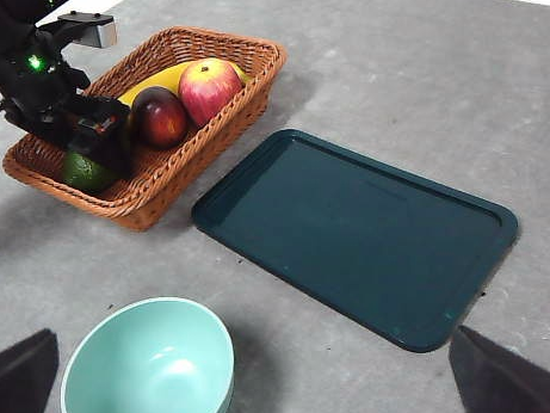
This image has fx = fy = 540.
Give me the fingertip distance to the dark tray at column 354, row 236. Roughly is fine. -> ~37 cm
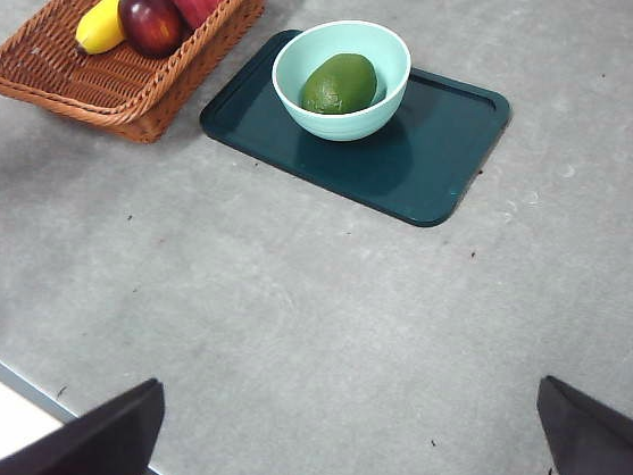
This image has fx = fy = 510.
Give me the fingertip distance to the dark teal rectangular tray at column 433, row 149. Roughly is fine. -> ~37 cm
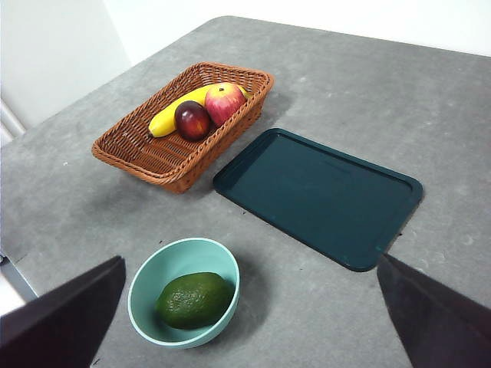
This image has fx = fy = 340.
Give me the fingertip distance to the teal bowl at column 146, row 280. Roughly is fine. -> ~30 cm
